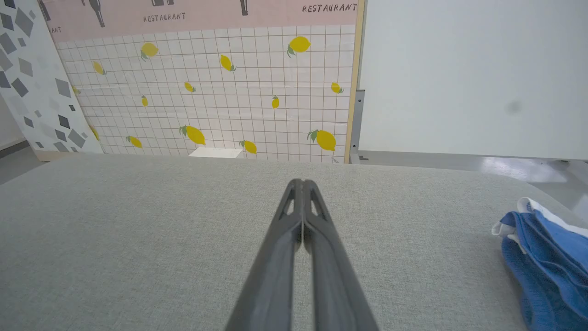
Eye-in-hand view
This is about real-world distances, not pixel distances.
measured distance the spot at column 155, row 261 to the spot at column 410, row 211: 0.326 m.
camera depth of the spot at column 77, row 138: 1.174 m.
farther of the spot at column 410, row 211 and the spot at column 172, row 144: The spot at column 172, row 144.
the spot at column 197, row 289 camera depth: 0.223 m.
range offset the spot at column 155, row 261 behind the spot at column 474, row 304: 0.051 m.
